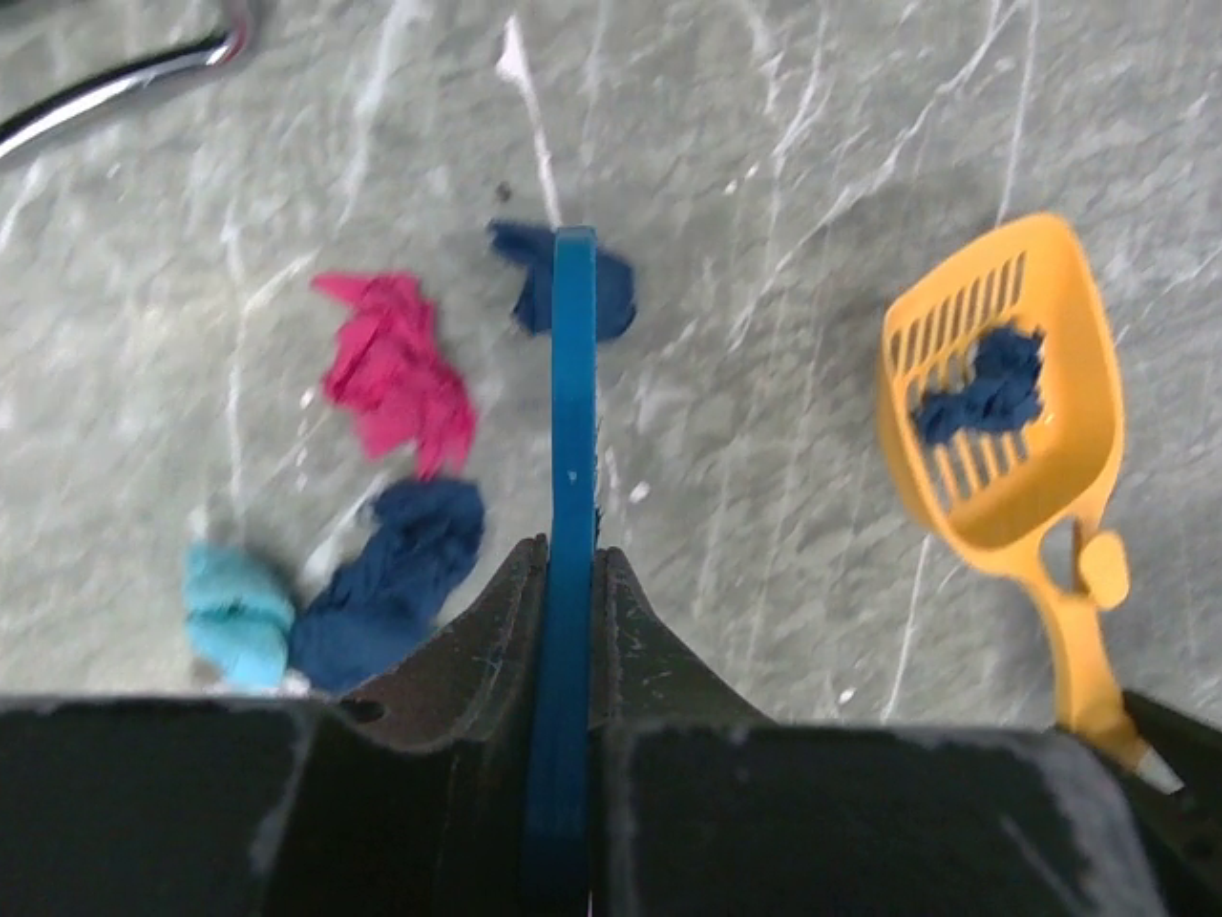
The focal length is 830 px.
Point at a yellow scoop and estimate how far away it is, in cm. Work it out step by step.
Position in the image: (991, 488)
Edge pixels: (904, 501), (1112, 488)
Apparent size = sqrt((1112 - 904)^2 + (501 - 488)^2) = 208 px
Real size ≈ 7.8 cm
Distance from the camera = focal length * real size / apparent size = 830 * 7.8 / 208 = 31.1 cm
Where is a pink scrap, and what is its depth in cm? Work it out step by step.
Position in the image: (390, 381)
Edge pixels: (351, 276), (427, 476)
Apparent size = sqrt((427 - 351)^2 + (476 - 276)^2) = 214 px
Real size ≈ 7.3 cm
Distance from the camera = focal length * real size / apparent size = 830 * 7.3 / 214 = 28.3 cm
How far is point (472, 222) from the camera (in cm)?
28.9
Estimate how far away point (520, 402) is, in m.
0.31
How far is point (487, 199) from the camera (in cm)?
28.9
